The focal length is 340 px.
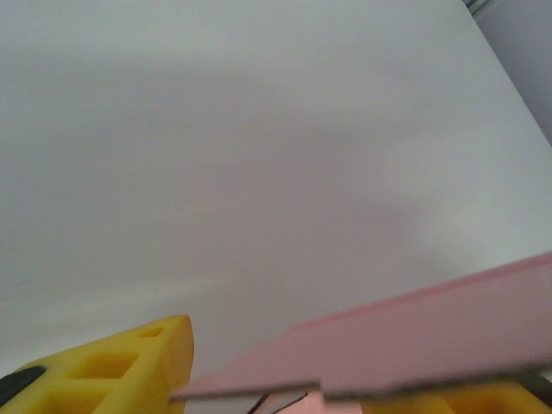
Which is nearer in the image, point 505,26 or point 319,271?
point 319,271

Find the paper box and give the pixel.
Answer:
[448, 332]

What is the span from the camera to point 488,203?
1.390ft

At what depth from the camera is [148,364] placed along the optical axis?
0.065 meters

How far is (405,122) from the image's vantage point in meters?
0.396

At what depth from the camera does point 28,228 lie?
0.557ft

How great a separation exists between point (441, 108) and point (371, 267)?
296 millimetres

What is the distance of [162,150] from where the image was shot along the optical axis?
224 mm

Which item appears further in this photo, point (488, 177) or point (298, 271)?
point (488, 177)

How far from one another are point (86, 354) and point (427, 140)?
420 mm

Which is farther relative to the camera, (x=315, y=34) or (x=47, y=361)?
(x=315, y=34)

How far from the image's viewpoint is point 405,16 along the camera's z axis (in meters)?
0.519

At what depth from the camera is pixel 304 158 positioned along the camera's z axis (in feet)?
0.947

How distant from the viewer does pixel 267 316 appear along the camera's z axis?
8.55 inches

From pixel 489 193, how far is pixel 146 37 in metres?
0.433

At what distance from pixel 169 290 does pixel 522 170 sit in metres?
0.561

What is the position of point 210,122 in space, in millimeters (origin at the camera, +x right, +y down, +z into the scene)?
(-47, -64, 253)

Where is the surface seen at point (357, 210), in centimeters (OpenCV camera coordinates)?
(7.4, 0.3, 29.8)
